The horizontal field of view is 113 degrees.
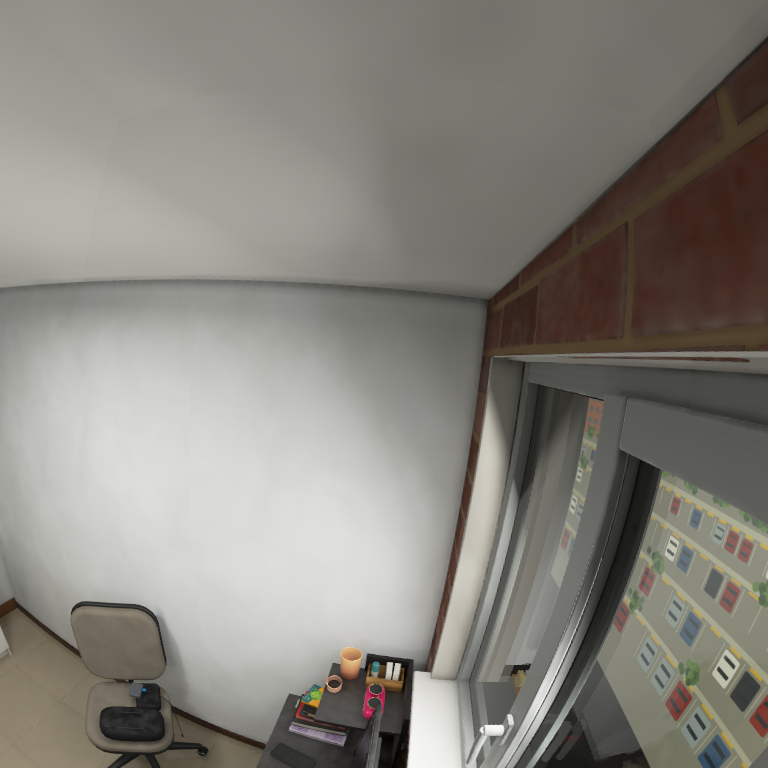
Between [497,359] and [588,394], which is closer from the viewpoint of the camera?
[588,394]

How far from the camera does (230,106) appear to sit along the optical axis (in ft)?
0.863

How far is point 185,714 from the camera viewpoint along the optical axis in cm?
148.1

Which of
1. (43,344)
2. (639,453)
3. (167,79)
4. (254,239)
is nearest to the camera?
(167,79)

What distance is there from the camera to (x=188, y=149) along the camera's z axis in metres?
0.338

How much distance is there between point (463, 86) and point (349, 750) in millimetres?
1774

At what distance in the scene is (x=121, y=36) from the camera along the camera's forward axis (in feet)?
0.483

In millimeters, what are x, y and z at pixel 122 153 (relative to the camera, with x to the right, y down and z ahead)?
(-302, -266, 325)

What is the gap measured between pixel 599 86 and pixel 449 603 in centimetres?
120.4

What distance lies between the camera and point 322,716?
3.103 ft

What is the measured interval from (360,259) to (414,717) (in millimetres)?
1284

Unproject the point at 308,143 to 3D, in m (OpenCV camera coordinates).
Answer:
(-0.076, -0.241, 0.337)

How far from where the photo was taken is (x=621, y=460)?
39.5 centimetres

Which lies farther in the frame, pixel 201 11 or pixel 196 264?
pixel 196 264

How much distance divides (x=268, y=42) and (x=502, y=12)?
0.498ft

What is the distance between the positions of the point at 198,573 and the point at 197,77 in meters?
1.667

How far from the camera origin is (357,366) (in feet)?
3.998

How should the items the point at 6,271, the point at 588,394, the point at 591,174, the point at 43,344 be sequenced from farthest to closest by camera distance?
the point at 43,344, the point at 6,271, the point at 588,394, the point at 591,174

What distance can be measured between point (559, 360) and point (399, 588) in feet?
3.353

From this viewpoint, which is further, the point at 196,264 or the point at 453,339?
the point at 453,339

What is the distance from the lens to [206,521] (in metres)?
1.341

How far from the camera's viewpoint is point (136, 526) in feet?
4.612

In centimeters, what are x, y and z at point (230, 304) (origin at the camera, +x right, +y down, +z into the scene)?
(-53.4, -27.6, 127.0)
